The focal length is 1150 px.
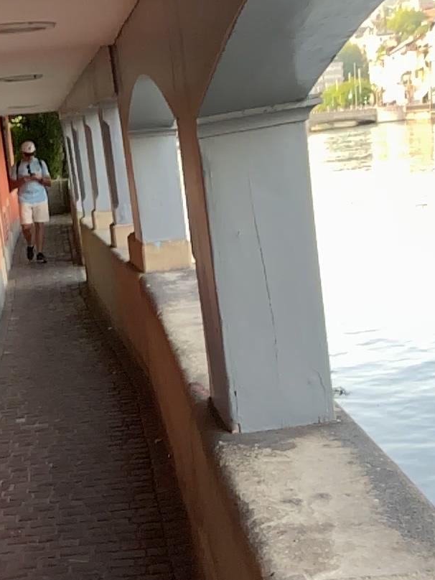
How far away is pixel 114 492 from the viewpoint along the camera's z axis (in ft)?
15.8

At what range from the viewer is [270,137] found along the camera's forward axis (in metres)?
3.07

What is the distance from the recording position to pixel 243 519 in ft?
8.32

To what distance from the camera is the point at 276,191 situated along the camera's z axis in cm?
309

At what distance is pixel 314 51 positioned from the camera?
2.52 m

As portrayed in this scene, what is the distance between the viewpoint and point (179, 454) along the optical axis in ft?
14.4

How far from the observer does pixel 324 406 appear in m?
3.17
